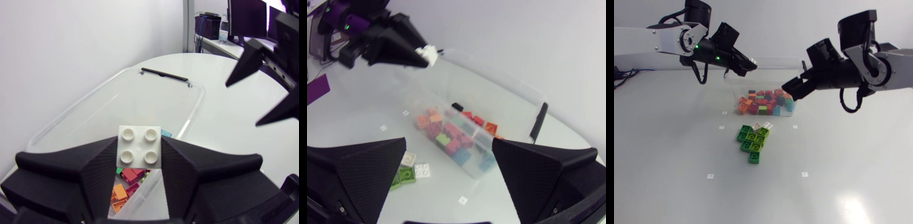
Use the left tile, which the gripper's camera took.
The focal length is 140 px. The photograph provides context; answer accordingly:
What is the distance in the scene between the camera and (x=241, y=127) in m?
0.380

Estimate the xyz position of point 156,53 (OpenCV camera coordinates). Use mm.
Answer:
(50, -408, 924)

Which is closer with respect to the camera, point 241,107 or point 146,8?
point 241,107

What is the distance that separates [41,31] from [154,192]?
533mm

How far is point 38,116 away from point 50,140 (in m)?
0.271

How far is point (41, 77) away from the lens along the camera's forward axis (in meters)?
0.339

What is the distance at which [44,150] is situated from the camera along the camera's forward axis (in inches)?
7.19

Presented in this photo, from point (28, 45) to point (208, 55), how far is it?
0.943 metres

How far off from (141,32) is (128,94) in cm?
55.5

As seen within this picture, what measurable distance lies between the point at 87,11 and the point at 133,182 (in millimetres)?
567

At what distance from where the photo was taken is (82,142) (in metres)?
0.253

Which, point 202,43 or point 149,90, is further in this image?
point 202,43

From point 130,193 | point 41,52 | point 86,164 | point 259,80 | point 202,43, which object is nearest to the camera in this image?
point 86,164

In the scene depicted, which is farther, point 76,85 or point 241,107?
point 76,85

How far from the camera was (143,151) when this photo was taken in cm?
9.4

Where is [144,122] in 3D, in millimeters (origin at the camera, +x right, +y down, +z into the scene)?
(-15, 31, 394)

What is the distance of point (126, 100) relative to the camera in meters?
0.334

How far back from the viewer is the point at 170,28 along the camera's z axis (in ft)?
3.321

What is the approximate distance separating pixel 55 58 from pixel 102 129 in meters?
0.302

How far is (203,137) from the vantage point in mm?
372

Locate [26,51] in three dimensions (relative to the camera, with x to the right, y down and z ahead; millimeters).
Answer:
(-352, -169, 261)

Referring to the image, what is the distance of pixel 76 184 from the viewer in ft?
0.128

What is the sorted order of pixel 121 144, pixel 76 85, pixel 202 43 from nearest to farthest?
1. pixel 121 144
2. pixel 76 85
3. pixel 202 43
